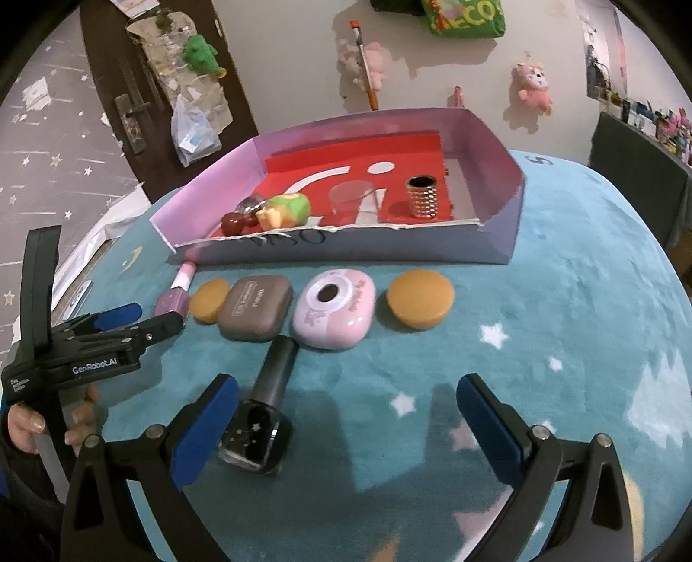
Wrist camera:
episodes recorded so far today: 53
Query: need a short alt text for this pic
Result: A gripper reaches over a table holding small items and an open box, with a second handheld gripper at the left.
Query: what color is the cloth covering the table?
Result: The tablecloth is teal blue with pale star shapes on it.
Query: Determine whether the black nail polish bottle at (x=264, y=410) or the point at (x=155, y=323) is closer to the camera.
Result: The black nail polish bottle at (x=264, y=410).
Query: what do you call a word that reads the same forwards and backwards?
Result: It's called a palindrome, like "level".
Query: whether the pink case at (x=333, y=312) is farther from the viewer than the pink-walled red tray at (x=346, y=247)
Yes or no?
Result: No.
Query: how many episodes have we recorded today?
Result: 53 episodes
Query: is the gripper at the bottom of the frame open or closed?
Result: Open, jaws wide apart
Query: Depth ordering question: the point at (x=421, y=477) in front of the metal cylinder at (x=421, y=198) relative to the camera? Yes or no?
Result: Yes.
